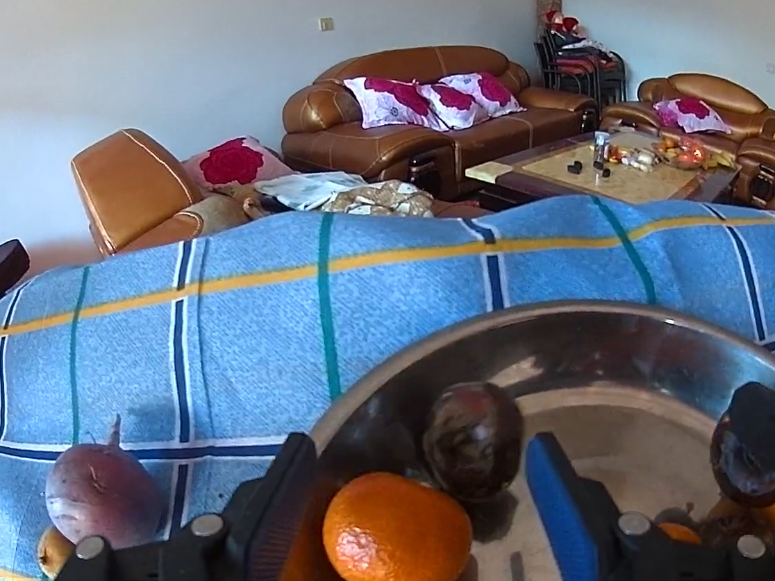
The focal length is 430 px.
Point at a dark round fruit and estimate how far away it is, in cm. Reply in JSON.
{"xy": [476, 427], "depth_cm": 14.2}
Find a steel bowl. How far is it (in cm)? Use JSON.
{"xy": [634, 386], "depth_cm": 18.0}
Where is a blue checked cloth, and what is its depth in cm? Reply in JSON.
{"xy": [221, 346], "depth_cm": 18.6}
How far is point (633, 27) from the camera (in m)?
2.733
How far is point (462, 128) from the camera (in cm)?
211.5
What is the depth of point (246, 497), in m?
0.084
